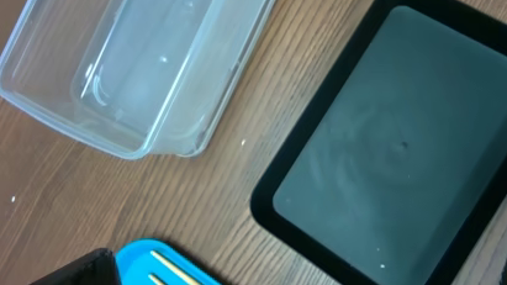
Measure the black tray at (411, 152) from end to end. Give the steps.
Physical size ≈ 28.0 cm
Edge pixels: (328, 274), (491, 18)
Size in the image = √((491 - 328)² + (274 - 18)²) = 303 px
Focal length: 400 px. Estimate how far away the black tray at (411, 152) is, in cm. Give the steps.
Distance = focal length × physical size / size in the image = 400 × 28.0 / 303 = 37.0 cm
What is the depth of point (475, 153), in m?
0.37
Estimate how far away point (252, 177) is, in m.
0.42
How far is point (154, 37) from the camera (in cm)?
46.0
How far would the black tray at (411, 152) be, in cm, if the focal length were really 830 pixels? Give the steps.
Distance = focal length × physical size / size in the image = 830 × 28.0 / 303 = 76.7 cm
